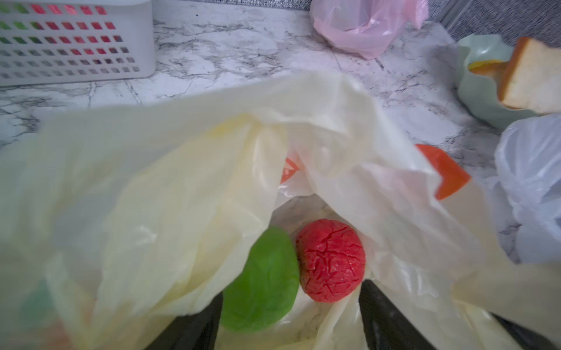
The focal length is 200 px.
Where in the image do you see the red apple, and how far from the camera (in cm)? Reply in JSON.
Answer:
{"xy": [331, 261], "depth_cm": 14.1}

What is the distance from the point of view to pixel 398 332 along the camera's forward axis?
0.063 meters

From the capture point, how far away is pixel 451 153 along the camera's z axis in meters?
0.318

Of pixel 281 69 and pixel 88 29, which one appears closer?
pixel 88 29

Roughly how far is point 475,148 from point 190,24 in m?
0.515

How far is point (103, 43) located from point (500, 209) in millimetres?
537

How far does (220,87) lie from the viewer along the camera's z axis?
278 millimetres

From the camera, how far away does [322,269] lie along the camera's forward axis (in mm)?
141

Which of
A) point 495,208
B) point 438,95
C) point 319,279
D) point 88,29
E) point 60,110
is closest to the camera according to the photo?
point 319,279

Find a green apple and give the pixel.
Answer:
(264, 281)

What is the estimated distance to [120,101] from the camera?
23.7 centimetres

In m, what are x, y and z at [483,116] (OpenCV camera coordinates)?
(0.359, -0.107, 0.358)

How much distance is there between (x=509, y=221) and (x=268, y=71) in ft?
1.359

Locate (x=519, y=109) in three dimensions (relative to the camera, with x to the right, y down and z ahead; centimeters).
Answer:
(37.7, -10.5, 31.7)

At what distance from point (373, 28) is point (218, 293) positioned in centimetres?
38.6

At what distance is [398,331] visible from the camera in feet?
0.208

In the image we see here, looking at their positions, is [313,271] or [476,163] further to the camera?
[476,163]

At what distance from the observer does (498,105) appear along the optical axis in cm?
32.5

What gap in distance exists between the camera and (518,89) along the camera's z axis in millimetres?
309
